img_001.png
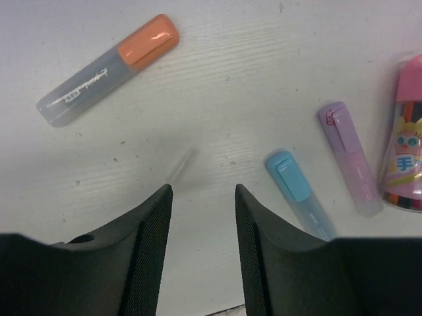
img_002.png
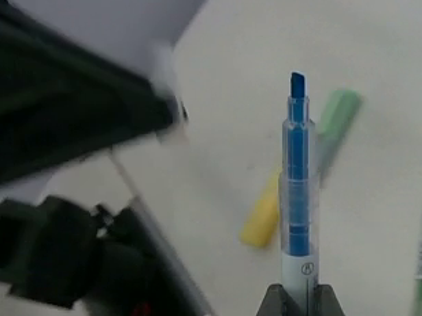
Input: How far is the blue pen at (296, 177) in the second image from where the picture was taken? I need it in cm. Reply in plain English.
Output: Roughly 12.1 centimeters from the viewpoint.
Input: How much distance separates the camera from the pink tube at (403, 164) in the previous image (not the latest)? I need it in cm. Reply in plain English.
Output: I'd estimate 21.8 centimeters.
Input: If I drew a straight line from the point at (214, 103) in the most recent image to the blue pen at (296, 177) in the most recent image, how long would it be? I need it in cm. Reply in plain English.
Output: 47.8 centimeters or so.
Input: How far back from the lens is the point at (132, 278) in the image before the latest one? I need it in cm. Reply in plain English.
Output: The point at (132, 278) in the image before the latest one sits about 7.2 centimeters away.
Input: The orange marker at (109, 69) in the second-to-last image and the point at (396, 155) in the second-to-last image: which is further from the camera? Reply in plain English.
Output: Probably the point at (396, 155) in the second-to-last image.
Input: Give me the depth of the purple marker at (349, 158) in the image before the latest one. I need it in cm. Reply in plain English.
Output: 23.5 centimeters.
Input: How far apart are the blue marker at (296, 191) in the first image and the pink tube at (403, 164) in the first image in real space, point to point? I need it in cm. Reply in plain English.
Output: About 9.3 centimeters apart.
